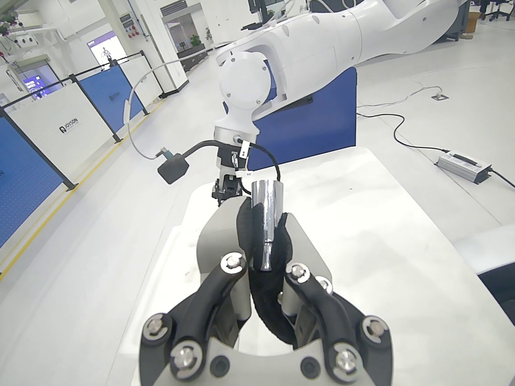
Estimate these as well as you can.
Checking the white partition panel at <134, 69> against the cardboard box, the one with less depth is the cardboard box.
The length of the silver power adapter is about 11.4in.
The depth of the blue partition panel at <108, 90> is 147.3in.
